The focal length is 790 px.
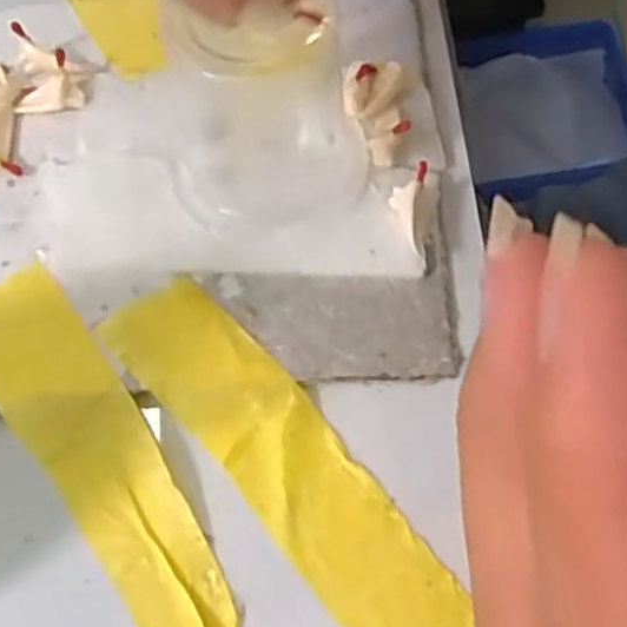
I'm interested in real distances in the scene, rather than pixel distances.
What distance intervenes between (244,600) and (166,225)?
0.233 ft

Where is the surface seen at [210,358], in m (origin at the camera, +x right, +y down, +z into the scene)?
(-0.018, 0.008, 0.142)

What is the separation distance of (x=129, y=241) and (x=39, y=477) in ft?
0.153

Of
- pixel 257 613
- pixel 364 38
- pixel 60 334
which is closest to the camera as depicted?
pixel 257 613

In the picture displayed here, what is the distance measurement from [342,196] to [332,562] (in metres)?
0.069

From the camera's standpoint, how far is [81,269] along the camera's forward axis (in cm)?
15.1

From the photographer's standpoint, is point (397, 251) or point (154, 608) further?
point (397, 251)

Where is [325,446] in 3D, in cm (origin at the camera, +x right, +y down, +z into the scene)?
(0.2, 2.4, 13.7)

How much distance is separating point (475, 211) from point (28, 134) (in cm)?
9.0

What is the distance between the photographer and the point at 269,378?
0.460ft

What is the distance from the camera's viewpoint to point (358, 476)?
13.5 centimetres

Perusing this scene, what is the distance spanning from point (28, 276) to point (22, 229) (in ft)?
0.037

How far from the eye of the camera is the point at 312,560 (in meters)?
0.128

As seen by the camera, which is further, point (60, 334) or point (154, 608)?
point (60, 334)

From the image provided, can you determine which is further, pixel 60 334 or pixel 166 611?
pixel 60 334

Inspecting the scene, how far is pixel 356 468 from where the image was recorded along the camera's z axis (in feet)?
0.443

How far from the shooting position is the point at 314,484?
13.3cm

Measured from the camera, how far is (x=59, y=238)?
15.4 centimetres

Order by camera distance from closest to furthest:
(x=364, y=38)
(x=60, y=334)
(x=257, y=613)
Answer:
(x=257, y=613)
(x=60, y=334)
(x=364, y=38)

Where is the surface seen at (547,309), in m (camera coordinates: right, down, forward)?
(0.023, 0.000, 0.076)

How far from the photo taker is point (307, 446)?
0.137 m

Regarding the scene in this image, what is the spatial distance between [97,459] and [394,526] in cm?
5.3

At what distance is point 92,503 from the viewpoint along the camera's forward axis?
13.3 centimetres
